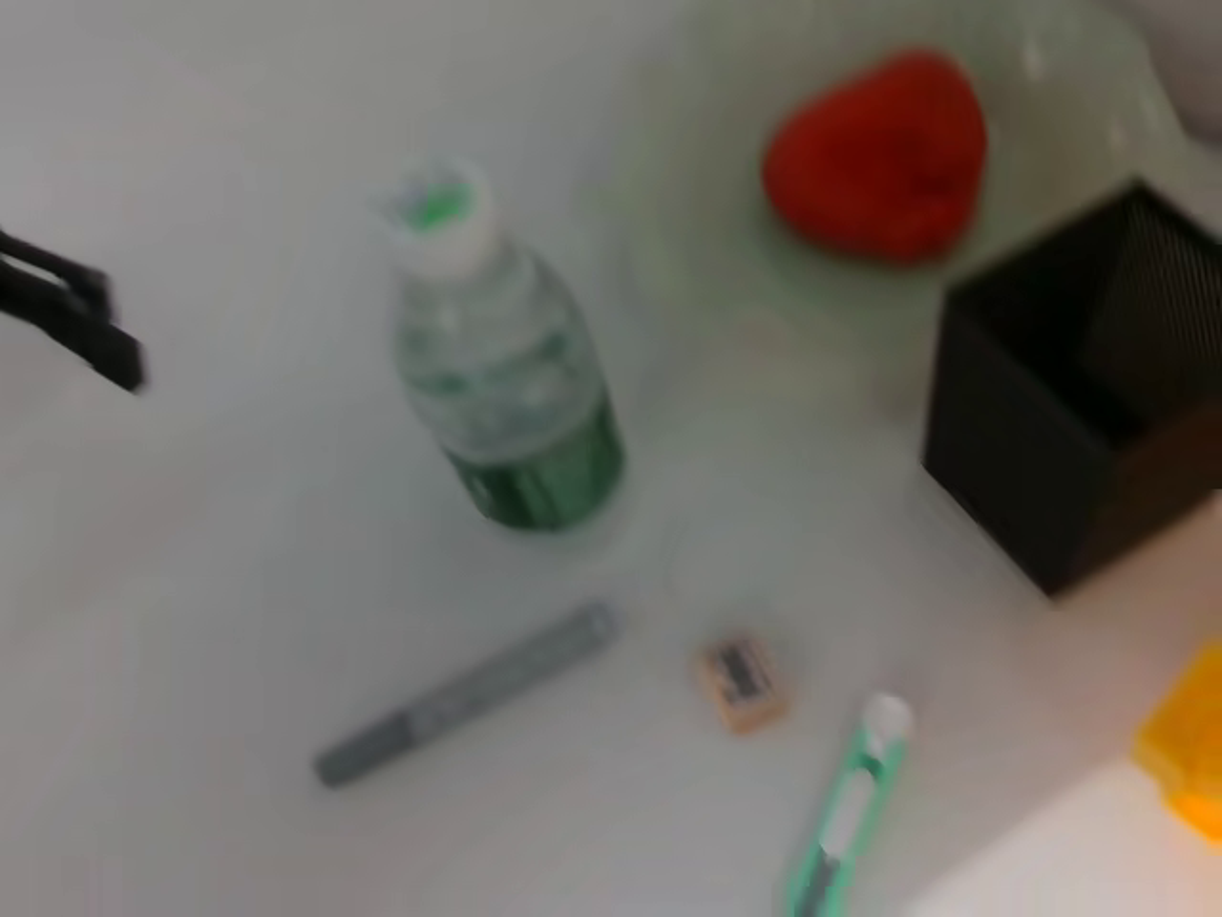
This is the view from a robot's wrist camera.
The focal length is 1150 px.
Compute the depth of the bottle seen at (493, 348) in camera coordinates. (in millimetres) about 324 millimetres
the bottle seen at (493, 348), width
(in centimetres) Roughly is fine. about 6 centimetres
